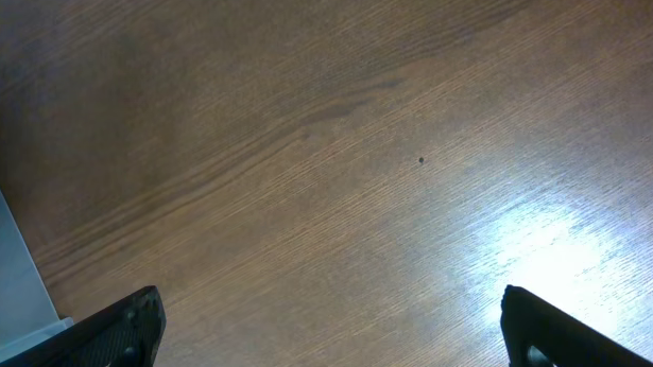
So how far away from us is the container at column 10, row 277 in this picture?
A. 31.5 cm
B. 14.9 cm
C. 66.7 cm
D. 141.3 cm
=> A.
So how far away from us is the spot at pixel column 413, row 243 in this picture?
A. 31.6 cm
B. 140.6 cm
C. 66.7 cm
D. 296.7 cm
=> A.
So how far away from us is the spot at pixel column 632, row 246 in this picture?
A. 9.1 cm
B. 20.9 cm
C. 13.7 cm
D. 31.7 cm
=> D.
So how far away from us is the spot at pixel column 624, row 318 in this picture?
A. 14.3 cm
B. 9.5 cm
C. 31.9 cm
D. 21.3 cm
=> C.
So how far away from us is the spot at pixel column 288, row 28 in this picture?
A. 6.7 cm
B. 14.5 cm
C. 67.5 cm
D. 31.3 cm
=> D.
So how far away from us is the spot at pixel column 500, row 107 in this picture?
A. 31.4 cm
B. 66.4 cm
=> A.
